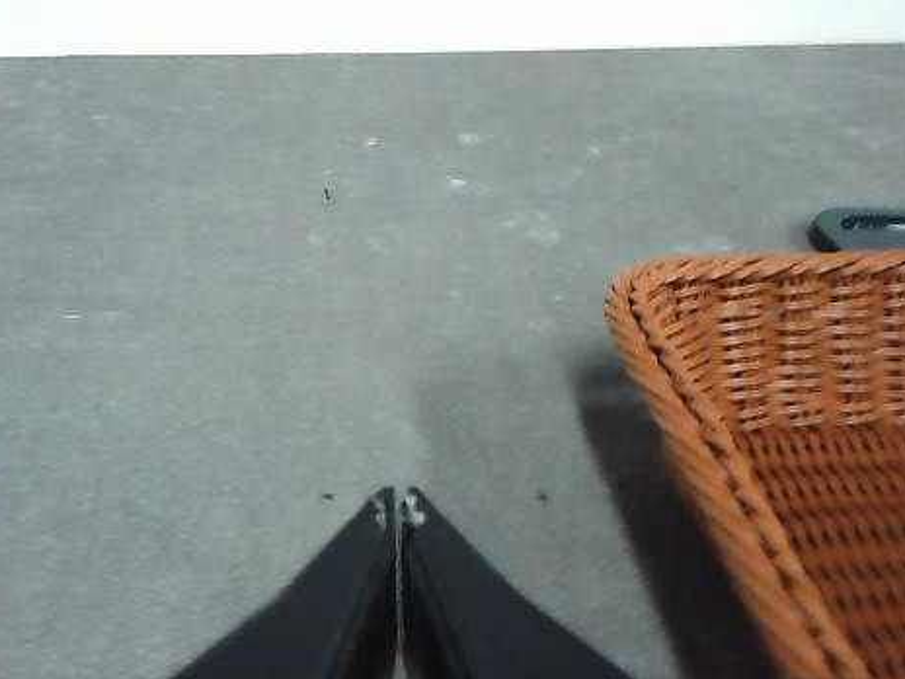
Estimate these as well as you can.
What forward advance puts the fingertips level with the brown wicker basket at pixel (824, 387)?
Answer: 17.7 centimeters
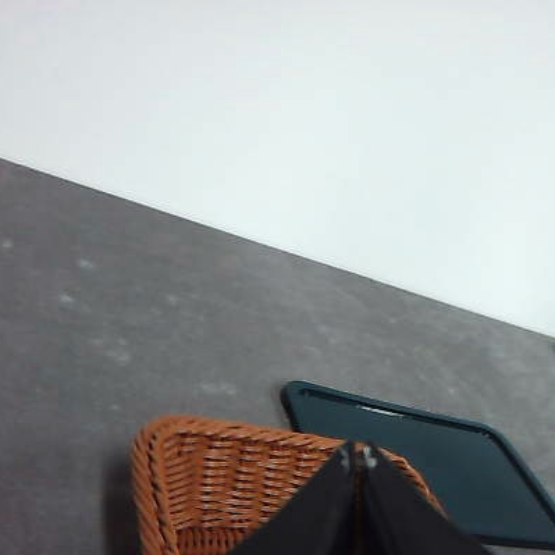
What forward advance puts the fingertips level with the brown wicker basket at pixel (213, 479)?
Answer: 20.3 centimeters
